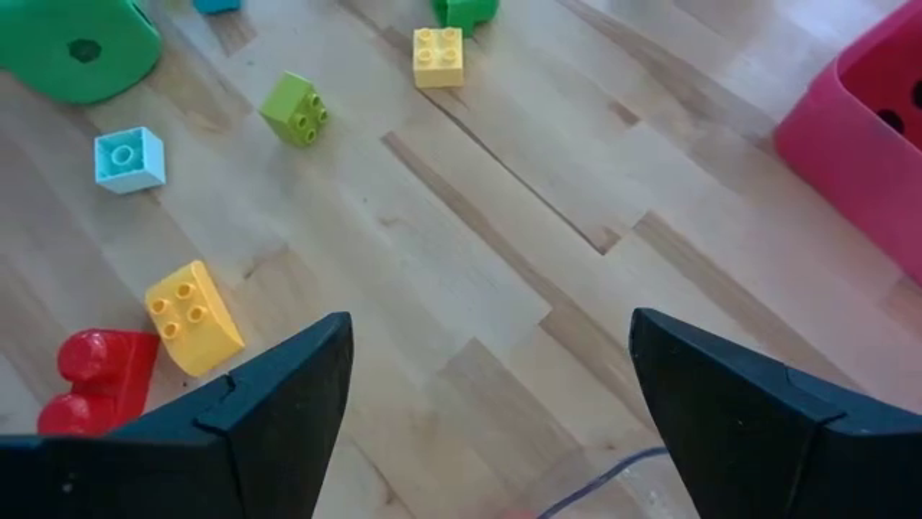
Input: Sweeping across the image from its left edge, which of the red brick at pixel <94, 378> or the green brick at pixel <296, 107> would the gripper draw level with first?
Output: the red brick
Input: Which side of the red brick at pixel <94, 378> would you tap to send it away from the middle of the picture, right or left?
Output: right
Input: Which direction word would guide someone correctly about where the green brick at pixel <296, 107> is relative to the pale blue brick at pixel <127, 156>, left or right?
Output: right
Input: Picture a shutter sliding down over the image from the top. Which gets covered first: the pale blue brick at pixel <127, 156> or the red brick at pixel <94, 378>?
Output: the pale blue brick
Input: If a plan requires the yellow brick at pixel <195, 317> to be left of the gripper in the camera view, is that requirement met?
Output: yes
